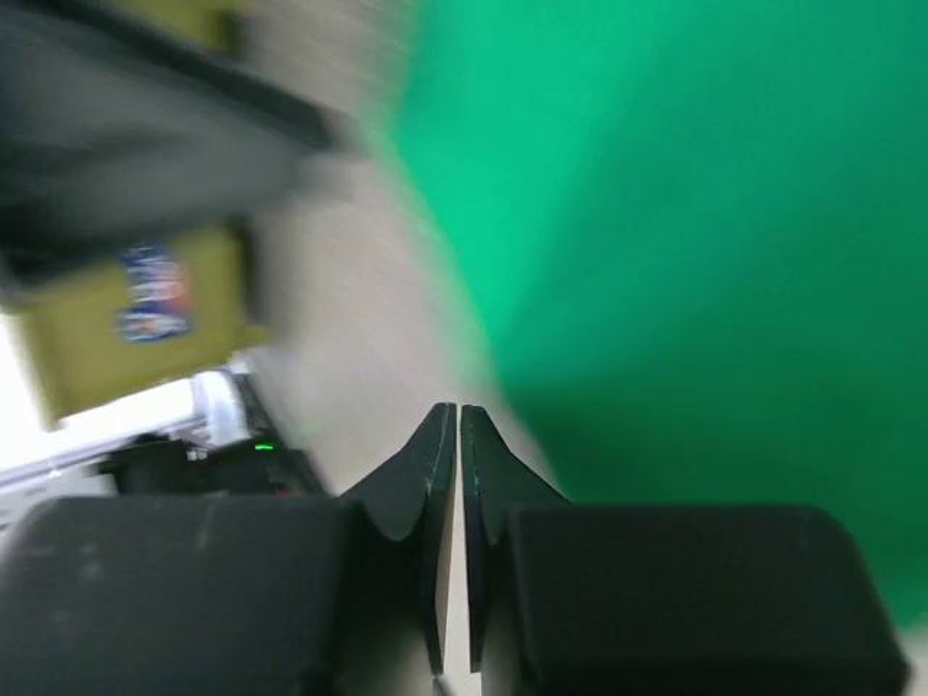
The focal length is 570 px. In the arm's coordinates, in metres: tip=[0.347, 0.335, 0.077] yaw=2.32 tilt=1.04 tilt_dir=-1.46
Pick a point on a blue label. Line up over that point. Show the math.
Blue label: at (155, 315)
Going straight down, the gripper lands at: (570, 379)
Gap right in the image ≈ -0.341 m
Gap up in the image ≈ -0.048 m, after correcting for the viewing angle (in raw pixels, the point is above the landing spot)
Image right, in the arm's axes = (cos(yaw), sin(yaw)) = (cos(2.32), sin(2.32)) = (-0.681, 0.732)
Image up, in the arm's axes = (-sin(yaw), cos(yaw)) = (-0.732, -0.681)
Move = gap right × image right + gap up × image up = -0.341 × (-0.681, 0.732) + (-0.048) × (-0.732, -0.681) = (0.267, -0.217) m
New position = tip + move = (0.347, 0.335) + (0.267, -0.217) = (0.614, 0.118) m
Length of the move = √(0.267² + (-0.217)²) = 0.344 m
Lined up already (within 0.02 m)? 0.344 ≥ 0.02, so no
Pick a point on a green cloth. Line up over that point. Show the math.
Green cloth: at (674, 189)
Going straight down, the gripper lands at: (570, 379)
Gap right in the image ≈ 0.028 m
Gap up in the image ≈ 0.058 m
Image right, in the arm's axes = (cos(yaw), sin(yaw)) = (cos(2.32), sin(2.32)) = (-0.681, 0.732)
Image up, in the arm's axes = (-sin(yaw), cos(yaw)) = (-0.732, -0.681)
Move = gap right × image right + gap up × image up = 0.028 × (-0.681, 0.732) + 0.058 × (-0.732, -0.681) = (-0.062, -0.019) m
New position = tip + move = (0.347, 0.335) + (-0.062, -0.019) = (0.285, 0.316) m
Length of the move = √((-0.062)² + (-0.019)²) = 0.065 m
Lined up already (within 0.02 m)? 0.065 ≥ 0.02, so no
